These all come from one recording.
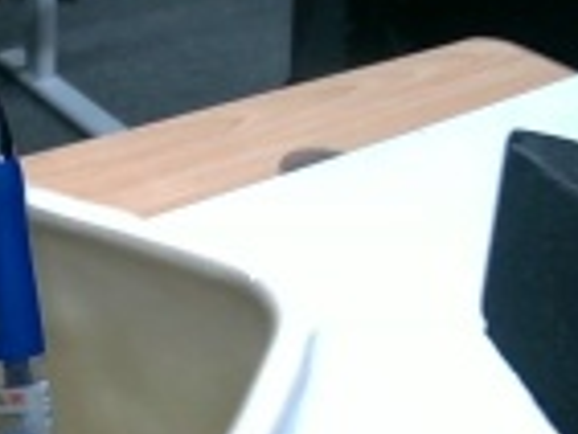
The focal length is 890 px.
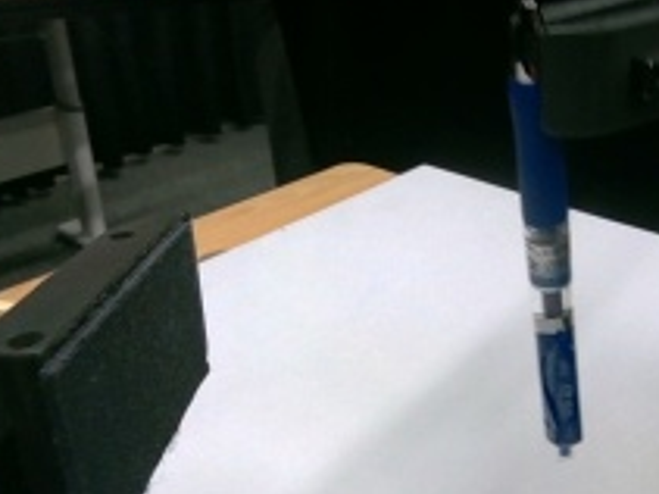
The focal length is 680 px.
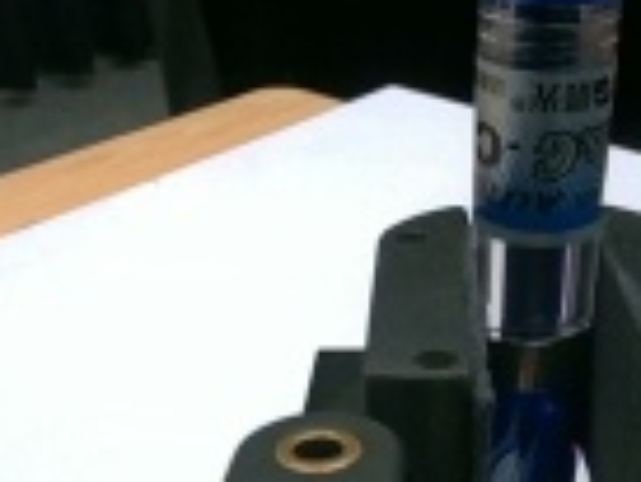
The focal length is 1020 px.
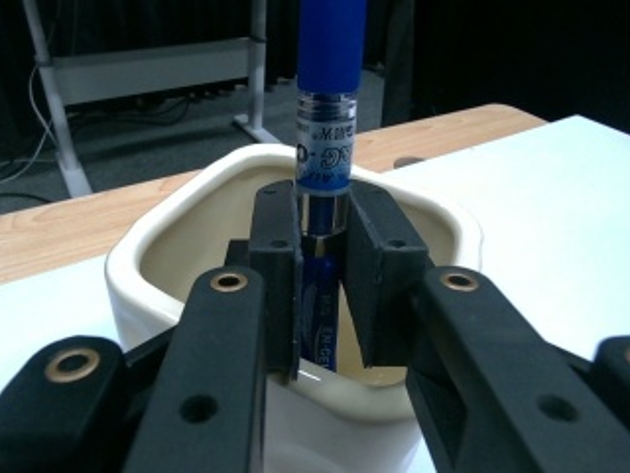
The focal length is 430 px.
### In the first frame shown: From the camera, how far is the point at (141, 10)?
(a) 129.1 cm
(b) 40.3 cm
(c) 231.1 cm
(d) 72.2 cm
c

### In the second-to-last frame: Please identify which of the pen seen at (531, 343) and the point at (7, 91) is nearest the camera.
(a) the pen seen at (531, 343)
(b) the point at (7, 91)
a

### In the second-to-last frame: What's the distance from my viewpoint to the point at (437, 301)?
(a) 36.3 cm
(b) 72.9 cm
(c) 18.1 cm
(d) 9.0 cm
d

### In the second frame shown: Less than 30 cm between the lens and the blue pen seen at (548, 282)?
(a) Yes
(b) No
a

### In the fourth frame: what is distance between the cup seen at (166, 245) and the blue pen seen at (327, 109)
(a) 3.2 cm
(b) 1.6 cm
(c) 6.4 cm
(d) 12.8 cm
c

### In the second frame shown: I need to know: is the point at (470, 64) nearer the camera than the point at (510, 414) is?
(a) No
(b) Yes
a

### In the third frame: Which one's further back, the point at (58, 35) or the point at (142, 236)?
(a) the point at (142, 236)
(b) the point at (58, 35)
b

